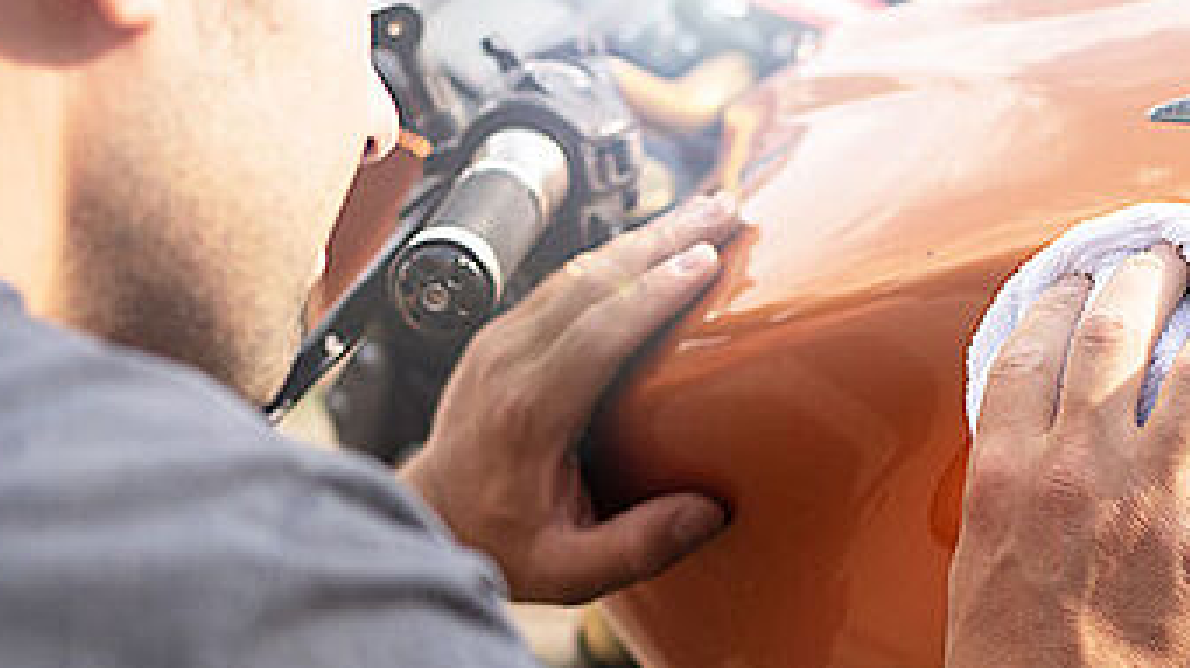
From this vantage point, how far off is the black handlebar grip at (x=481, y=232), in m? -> Approximately 1.405 m.
